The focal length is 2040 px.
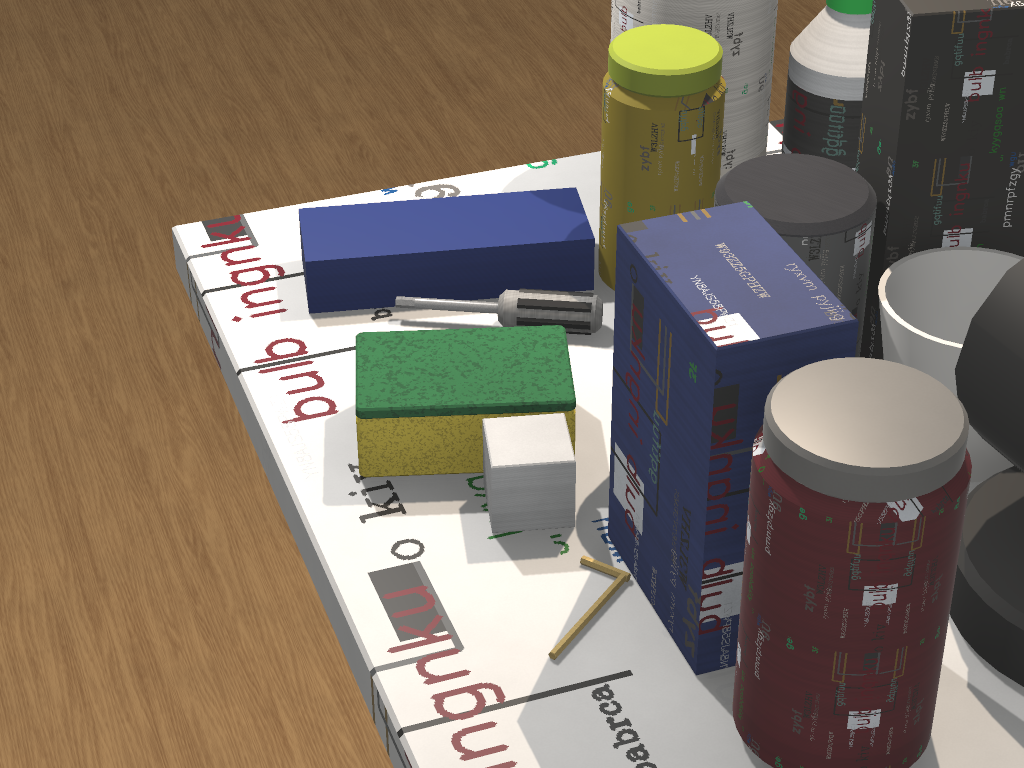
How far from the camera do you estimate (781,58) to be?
9.157 ft

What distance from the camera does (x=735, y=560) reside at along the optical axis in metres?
0.80

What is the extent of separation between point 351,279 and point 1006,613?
39.3 cm

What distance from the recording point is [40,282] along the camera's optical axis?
2.31 meters

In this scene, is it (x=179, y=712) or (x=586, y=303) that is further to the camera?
(x=179, y=712)

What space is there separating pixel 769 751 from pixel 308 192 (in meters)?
1.79

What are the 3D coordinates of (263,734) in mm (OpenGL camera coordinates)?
(-209, -295, -1713)

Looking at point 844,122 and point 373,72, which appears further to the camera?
point 373,72

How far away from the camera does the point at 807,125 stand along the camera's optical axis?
3.585 feet

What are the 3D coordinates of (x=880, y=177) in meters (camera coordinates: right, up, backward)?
(0.171, 0.096, -0.947)

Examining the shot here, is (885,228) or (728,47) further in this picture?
(728,47)

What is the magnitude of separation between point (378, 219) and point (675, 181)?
0.16 meters

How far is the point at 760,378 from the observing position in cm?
74.9

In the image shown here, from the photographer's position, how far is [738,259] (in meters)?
0.79

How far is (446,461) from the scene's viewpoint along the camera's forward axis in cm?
93.1

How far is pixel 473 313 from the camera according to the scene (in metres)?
1.05

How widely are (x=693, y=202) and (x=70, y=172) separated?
164.7 cm
